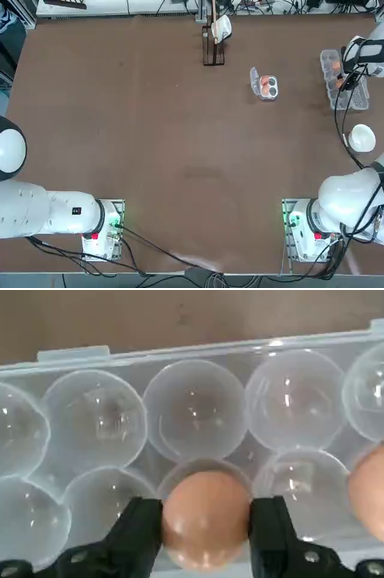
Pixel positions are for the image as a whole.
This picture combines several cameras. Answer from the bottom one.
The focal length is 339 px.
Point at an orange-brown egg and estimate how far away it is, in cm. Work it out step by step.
Location: (206, 517)
Edge pixels: (201, 568), (210, 471)
Apparent size = sqrt((210 - 201)^2 + (568 - 471)^2) = 97 px
Physical size: about 3.7 cm
Distance = focal length * physical size / apparent size = 339 * 3.7 / 97 = 12.9 cm
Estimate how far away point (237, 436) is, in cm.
16.4
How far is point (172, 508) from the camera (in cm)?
12.9
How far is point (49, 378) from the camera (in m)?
0.149
